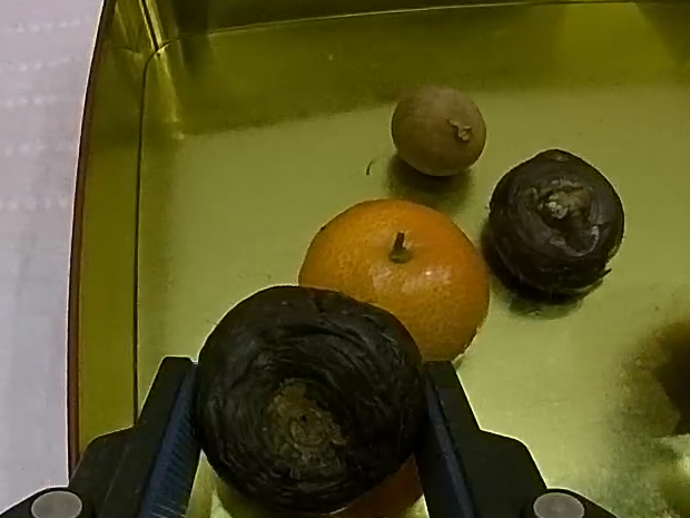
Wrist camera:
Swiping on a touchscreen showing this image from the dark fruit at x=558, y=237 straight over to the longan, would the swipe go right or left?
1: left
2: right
1: left
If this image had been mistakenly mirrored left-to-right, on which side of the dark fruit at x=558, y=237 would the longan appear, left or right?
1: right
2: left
1: right
